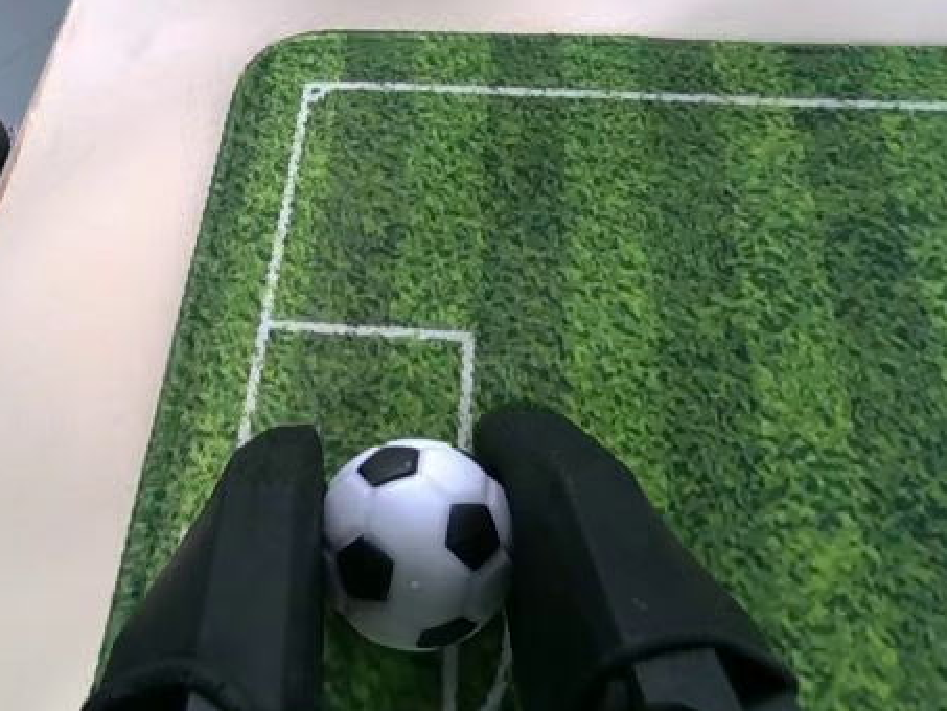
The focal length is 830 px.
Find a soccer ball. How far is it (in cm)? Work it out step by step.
Location: (419, 544)
Edges: (418, 440), (418, 651)
Apparent size = 651 − 440 = 211 px
Real size ≈ 2.1 cm
Distance = focal length × real size / apparent size = 830 × 2.1 / 211 = 8.3 cm
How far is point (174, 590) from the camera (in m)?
0.07
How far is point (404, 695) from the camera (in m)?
0.09
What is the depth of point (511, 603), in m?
0.08
